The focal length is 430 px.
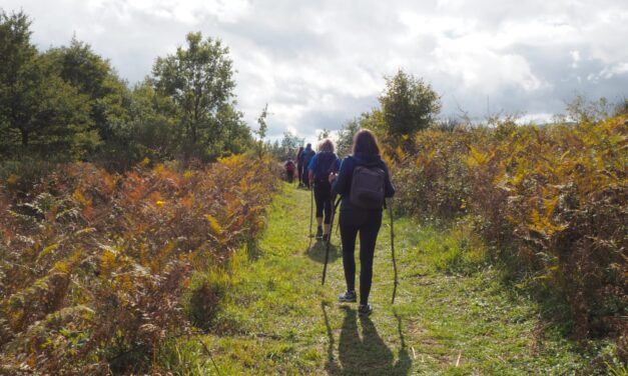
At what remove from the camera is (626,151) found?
5605 millimetres

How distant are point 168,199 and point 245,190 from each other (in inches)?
80.2

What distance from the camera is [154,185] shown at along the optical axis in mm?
9984

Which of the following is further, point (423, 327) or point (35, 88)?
point (35, 88)

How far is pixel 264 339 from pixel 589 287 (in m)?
3.32

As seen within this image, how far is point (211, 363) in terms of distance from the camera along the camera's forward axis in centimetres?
382

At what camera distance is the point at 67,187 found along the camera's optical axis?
1130 centimetres

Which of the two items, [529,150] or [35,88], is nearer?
[529,150]

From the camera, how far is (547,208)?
4941 millimetres

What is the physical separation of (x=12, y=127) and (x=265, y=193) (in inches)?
485

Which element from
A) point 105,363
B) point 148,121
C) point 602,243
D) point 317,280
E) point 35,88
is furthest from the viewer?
point 148,121

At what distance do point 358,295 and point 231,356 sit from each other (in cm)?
240

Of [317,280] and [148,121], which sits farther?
[148,121]

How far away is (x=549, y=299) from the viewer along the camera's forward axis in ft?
15.0

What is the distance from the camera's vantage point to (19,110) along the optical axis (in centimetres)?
1797

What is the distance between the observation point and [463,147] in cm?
1177

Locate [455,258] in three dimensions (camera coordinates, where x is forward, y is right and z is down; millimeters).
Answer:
(6785, 2238, 1119)

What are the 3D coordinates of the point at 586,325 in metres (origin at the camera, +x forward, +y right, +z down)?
(3.81, 2.42, 1.23)

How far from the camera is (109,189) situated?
10.5 meters

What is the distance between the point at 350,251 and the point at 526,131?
717 centimetres

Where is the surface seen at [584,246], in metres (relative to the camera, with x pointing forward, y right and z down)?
(4.34, 2.74, 0.59)

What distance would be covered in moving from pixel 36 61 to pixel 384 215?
57.4 feet

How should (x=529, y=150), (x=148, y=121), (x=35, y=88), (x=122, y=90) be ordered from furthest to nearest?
1. (x=122, y=90)
2. (x=148, y=121)
3. (x=35, y=88)
4. (x=529, y=150)
